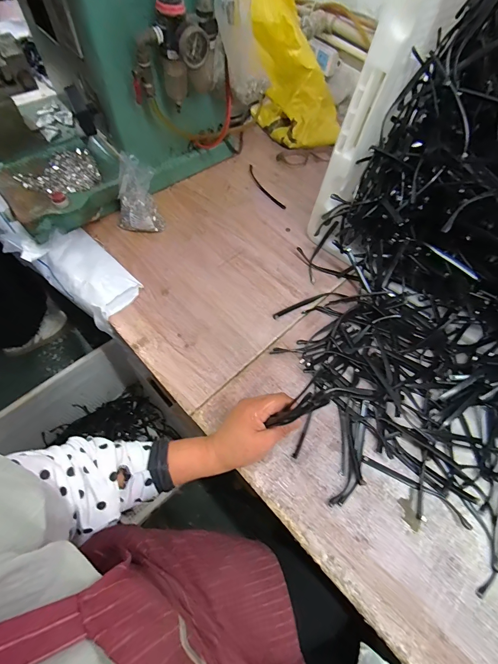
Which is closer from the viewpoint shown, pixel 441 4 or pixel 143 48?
pixel 441 4

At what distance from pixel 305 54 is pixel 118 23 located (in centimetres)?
39.7

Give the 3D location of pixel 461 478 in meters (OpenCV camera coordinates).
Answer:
(0.266, 0.183, 0.405)

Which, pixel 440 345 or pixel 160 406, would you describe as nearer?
pixel 440 345

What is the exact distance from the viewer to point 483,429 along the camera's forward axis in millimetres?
444

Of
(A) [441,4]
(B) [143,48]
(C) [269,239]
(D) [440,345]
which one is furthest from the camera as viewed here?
(C) [269,239]

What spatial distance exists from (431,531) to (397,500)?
49 mm

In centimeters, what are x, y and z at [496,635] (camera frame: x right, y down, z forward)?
(27.0, 33.1, 35.3)

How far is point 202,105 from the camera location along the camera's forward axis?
572 mm

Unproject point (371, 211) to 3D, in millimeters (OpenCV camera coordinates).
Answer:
(181, -179, 479)

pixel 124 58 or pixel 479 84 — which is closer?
pixel 479 84

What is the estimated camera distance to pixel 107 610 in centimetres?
21.9

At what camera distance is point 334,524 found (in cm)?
38.6

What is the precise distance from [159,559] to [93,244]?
1.591ft

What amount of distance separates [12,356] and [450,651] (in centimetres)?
138.1

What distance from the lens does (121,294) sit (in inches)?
19.60

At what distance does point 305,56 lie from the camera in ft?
2.136

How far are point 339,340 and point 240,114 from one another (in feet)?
1.954

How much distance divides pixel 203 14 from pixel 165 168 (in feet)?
0.756

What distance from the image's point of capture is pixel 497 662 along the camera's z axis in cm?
34.1

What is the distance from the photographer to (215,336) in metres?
0.489

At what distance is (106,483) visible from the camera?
0.329 m

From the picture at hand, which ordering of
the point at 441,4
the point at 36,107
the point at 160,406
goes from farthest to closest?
1. the point at 160,406
2. the point at 36,107
3. the point at 441,4
